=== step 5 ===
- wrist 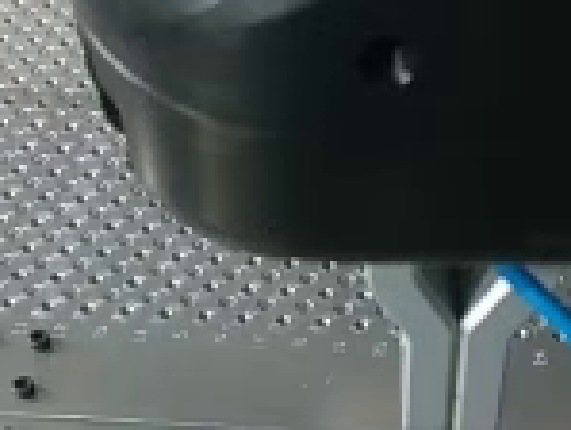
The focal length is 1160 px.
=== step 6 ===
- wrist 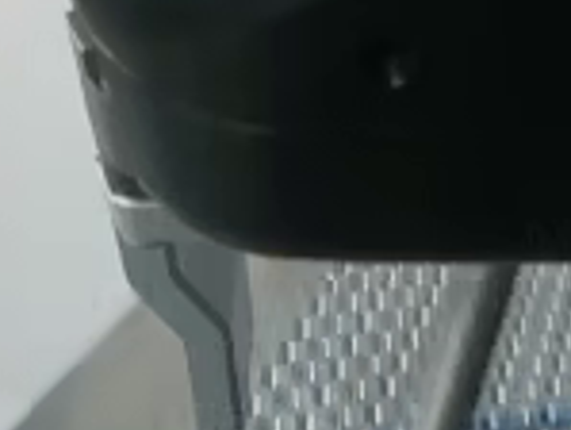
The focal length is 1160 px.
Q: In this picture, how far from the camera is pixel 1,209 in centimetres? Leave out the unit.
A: 139.7
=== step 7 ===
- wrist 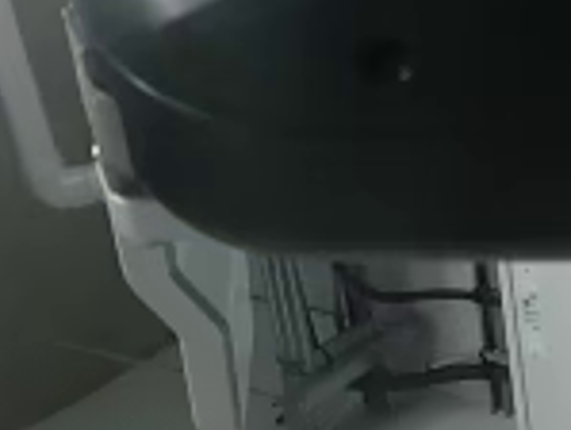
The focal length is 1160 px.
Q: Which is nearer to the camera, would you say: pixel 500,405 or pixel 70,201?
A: pixel 70,201
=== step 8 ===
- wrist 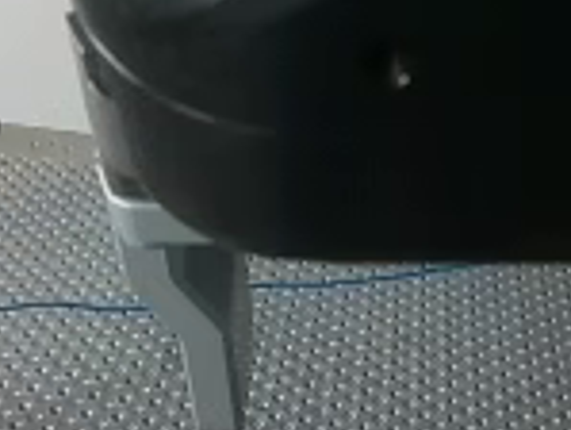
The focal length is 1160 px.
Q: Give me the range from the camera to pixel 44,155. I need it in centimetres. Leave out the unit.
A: 106.7
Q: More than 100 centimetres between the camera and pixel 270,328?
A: No.
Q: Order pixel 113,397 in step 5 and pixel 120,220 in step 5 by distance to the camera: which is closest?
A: pixel 113,397 in step 5
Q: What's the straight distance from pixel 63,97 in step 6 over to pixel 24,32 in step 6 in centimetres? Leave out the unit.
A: 7.7
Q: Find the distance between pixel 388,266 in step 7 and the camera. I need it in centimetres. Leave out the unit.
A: 213.8
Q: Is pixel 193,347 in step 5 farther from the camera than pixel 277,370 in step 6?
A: Yes.
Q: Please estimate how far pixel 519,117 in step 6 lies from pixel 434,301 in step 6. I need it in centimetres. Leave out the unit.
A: 41.5
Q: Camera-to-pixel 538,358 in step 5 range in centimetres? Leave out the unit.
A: 56.5
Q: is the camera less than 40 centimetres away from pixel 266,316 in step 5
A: No.
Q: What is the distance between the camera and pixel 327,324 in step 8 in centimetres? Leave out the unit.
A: 86.3
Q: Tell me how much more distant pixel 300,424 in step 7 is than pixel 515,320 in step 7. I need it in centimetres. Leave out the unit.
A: 26.7
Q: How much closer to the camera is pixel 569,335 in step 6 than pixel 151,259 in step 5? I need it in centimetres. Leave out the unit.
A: 13.2
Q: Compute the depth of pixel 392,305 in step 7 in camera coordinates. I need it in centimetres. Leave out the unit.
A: 212.9
